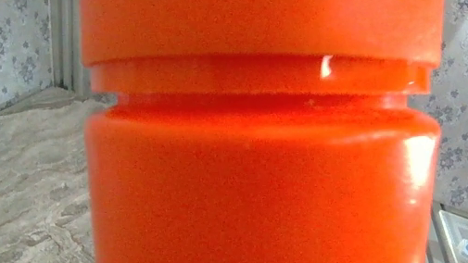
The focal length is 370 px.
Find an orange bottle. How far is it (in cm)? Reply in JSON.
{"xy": [262, 156], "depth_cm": 4.4}
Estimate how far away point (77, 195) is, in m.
0.487
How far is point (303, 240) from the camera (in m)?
0.046
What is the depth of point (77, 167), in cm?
53.3
